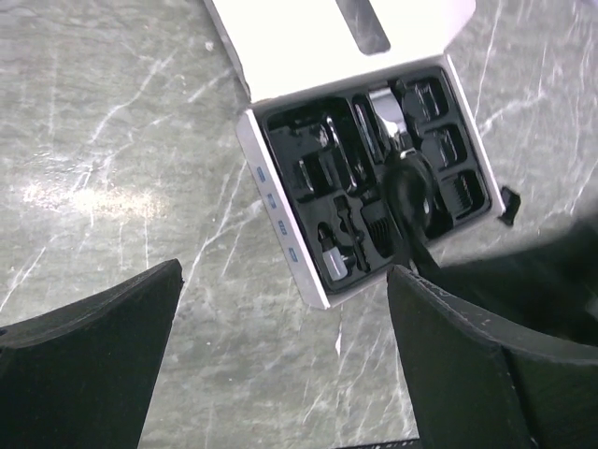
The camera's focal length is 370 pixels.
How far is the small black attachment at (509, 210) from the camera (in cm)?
56.0
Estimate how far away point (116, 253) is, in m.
0.347
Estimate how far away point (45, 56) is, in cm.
33.8
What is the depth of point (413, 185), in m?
0.413
